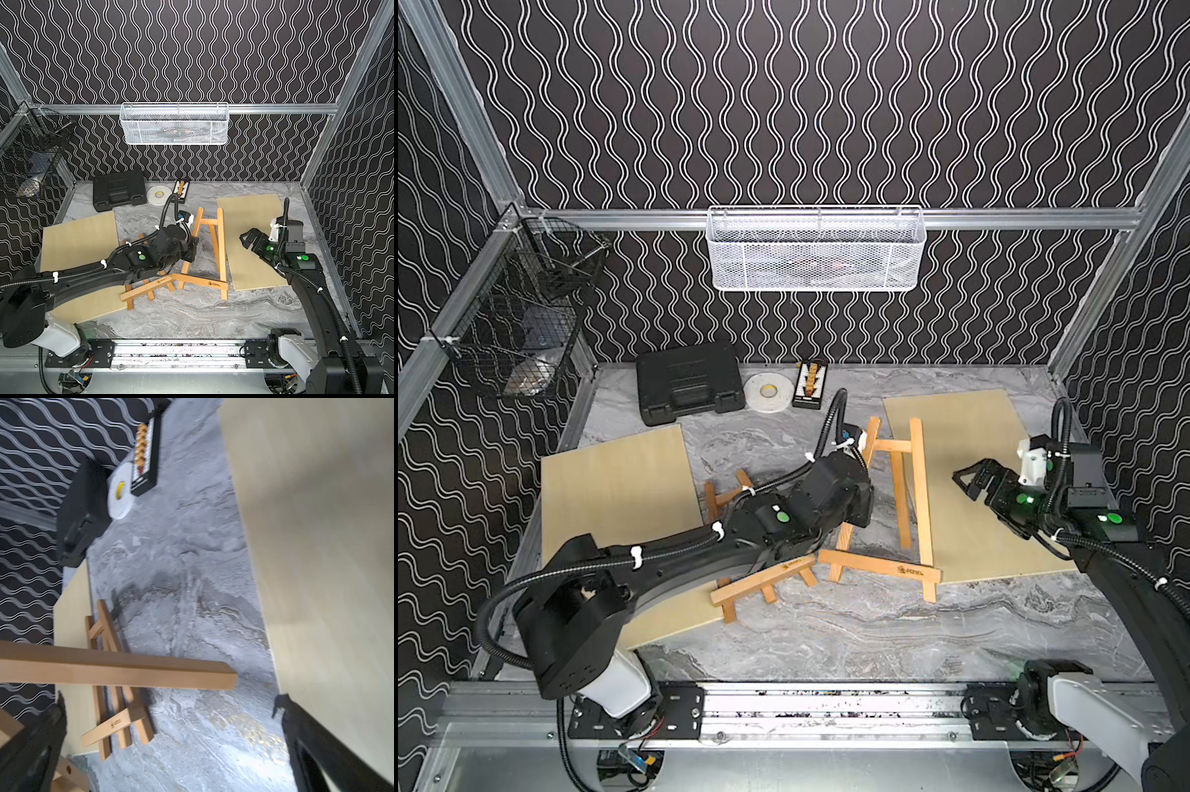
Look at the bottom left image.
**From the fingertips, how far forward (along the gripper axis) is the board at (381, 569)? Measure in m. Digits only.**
0.107

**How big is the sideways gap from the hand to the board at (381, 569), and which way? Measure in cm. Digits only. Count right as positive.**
16.7

